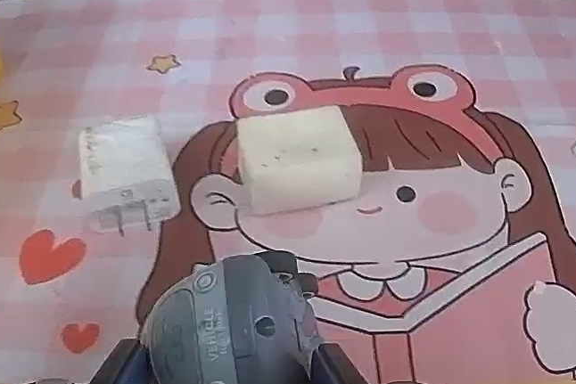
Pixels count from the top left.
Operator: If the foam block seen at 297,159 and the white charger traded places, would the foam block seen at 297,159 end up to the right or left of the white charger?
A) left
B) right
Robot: A
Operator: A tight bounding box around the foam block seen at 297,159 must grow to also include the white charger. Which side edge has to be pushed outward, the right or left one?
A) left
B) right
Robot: A
